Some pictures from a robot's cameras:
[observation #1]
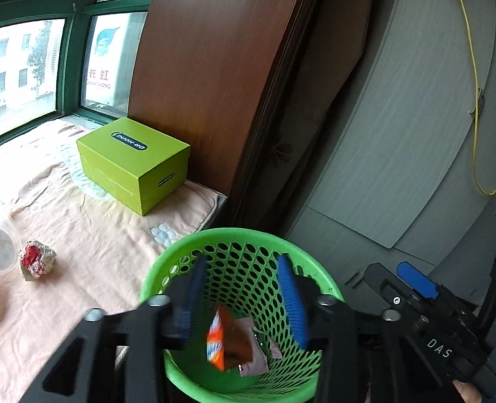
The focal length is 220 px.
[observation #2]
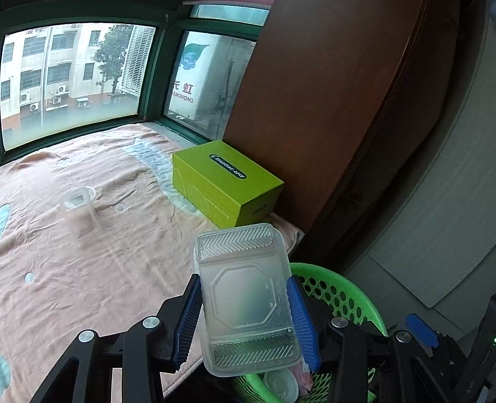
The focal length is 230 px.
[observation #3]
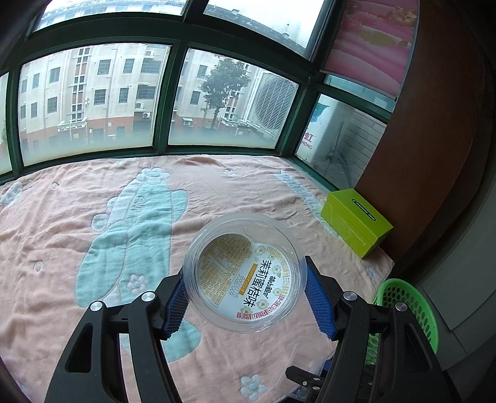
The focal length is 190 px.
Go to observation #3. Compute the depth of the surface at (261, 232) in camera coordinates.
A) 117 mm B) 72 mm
A)

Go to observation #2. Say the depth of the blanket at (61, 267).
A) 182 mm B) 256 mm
B)

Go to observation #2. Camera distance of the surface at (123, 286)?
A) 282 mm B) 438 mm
A)

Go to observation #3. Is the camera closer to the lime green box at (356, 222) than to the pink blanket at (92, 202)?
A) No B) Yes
A)

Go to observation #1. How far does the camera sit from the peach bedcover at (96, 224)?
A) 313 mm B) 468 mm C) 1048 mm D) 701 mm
A)

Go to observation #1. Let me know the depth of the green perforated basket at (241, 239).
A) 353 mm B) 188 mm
A)

